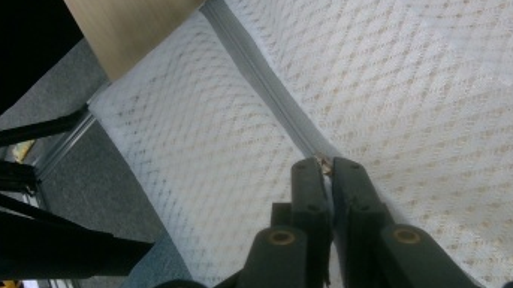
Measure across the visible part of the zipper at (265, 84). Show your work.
Real span ~ 1.3 cm
Edge pixels: (256, 91), (276, 76)
Span in the image = sqrt((276 - 256)**2 + (91 - 76)**2) = 25 px
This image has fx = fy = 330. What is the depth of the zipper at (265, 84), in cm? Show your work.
Distance = focal length * real span / span in the image = 330 * 1.3 / 25 = 17.2 cm
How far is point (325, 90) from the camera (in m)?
0.152
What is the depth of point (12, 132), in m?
1.079
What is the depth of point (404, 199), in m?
0.137
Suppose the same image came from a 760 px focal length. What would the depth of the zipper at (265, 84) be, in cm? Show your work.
Distance = focal length * real span / span in the image = 760 * 1.3 / 25 = 39.5 cm
